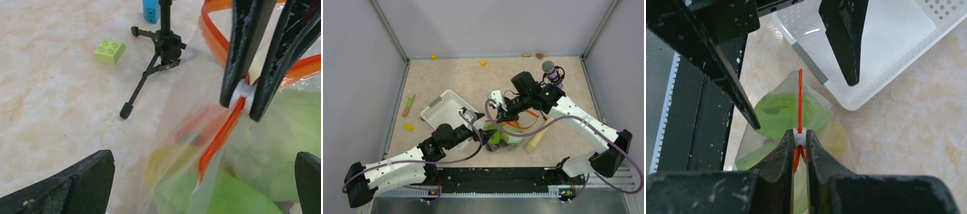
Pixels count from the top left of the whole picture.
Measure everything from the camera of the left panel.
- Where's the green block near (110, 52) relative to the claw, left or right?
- Left.
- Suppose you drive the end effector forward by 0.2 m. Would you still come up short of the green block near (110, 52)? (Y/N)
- Y.
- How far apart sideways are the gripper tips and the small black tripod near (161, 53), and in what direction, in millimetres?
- Left: 57 mm.
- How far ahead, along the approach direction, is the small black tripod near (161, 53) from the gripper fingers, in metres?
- 0.281 m.
